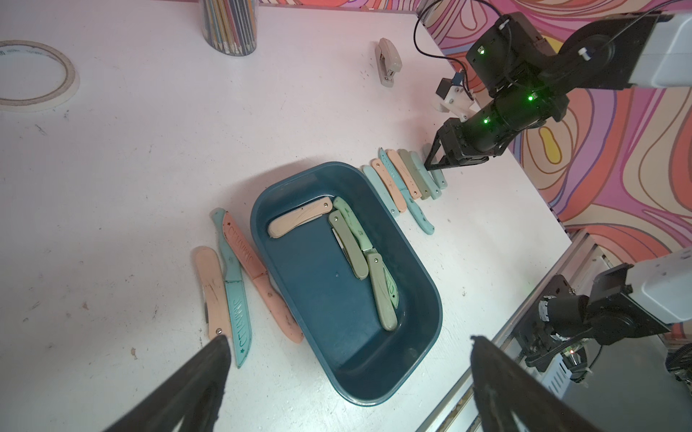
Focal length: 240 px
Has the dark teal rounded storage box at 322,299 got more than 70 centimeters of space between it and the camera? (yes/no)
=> No.
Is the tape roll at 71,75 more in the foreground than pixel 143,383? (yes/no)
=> No.
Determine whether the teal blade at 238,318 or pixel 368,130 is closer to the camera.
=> The teal blade at 238,318.
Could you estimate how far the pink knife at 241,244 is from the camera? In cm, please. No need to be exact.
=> 29 centimeters.
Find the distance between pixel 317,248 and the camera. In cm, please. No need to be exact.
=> 33 centimeters.
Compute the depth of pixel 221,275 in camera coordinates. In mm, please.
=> 271 millimeters.
